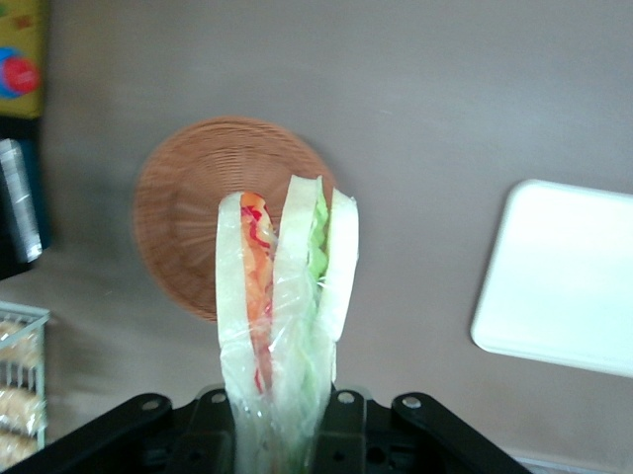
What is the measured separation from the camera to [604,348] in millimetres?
588

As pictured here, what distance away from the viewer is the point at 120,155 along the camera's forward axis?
562mm

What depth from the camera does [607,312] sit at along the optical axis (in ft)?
1.88

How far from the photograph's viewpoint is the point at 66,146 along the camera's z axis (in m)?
0.56

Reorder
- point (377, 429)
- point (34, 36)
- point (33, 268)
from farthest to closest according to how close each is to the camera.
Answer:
point (33, 268), point (34, 36), point (377, 429)

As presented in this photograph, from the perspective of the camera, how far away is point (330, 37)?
19.89 inches

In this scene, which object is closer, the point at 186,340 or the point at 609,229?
the point at 609,229

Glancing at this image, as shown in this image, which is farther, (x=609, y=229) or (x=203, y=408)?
(x=609, y=229)

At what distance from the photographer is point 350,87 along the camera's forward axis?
0.52 metres

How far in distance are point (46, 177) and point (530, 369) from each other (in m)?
0.81

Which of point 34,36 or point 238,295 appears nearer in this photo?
point 238,295

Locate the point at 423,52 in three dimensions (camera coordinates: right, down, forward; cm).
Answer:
(13.8, -25.0, 50.3)

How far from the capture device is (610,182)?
52.8 cm

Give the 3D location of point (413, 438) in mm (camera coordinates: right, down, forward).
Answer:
(25, 52, 100)

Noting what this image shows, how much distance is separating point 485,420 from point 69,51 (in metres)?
0.84

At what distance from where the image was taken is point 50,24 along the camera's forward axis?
523 mm

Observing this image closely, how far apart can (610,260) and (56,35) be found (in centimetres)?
84.5

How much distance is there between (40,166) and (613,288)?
0.88m

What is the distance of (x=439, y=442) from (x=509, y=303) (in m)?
0.55

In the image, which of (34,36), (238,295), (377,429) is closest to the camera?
(377,429)

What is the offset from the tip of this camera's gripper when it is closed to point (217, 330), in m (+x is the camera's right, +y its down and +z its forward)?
(-0.154, 0.092, 0.461)

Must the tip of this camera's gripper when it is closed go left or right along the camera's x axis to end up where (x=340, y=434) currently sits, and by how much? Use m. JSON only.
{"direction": "right", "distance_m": 0.017}

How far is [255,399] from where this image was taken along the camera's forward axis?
4.52 inches

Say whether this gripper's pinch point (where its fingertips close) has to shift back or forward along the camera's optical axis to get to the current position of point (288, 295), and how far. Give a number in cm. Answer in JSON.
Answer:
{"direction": "back", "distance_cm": 3.0}

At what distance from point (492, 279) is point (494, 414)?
238 millimetres

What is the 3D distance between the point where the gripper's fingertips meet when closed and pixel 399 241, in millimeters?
428

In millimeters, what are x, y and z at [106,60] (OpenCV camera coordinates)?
(-296, -253, 530)
